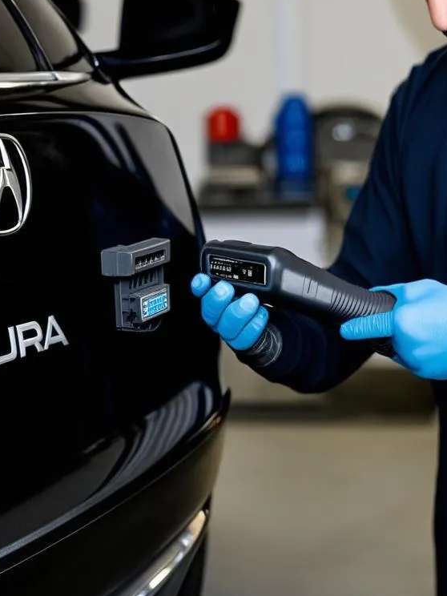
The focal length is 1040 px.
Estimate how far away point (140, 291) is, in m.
1.29
